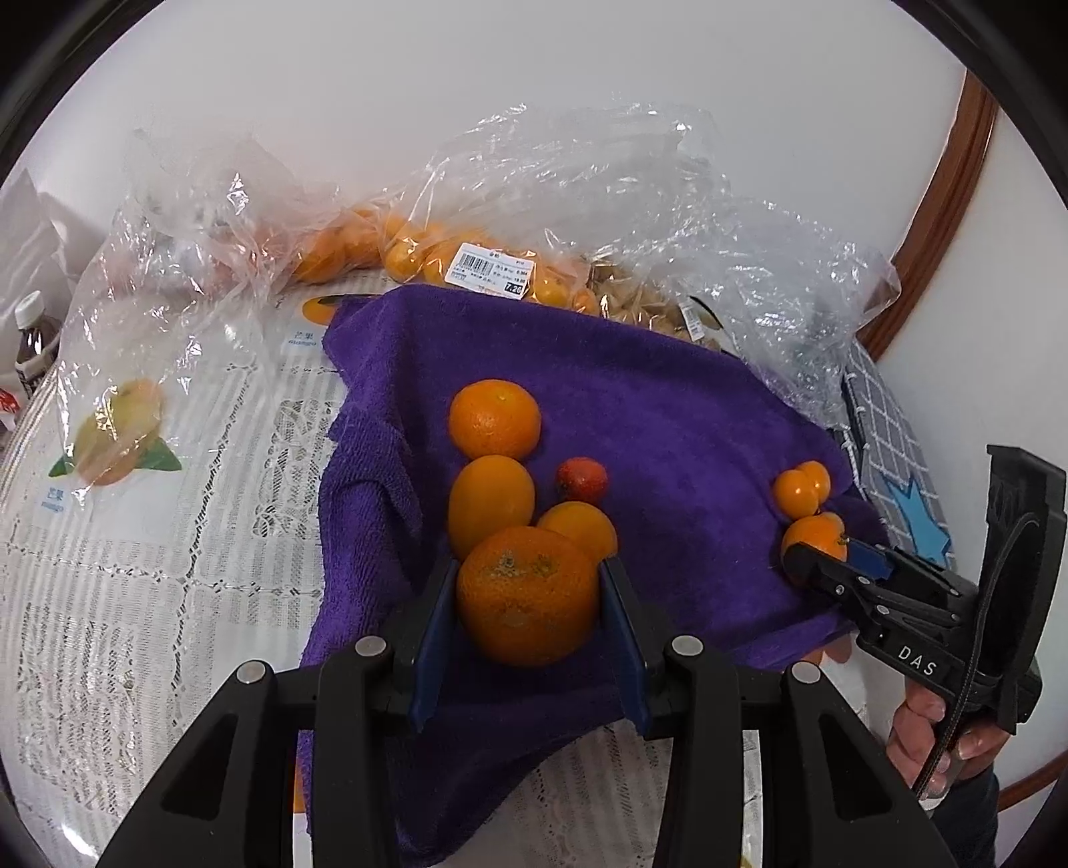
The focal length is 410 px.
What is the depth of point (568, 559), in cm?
10.9
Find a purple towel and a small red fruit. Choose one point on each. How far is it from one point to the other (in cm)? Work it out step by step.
Purple towel: at (691, 441), depth ≈ 25.2 cm
Small red fruit: at (580, 477), depth ≈ 17.3 cm
Gap in the image plane ≈ 8.7 cm
Depth gap = 25.2 - 17.3 = 7.9 cm
Straight-line distance = √(gap in the image plane² + depth gap²) = √(8.7² + 7.9²) = 11.8 cm
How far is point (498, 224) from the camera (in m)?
0.281
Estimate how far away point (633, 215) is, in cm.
30.2
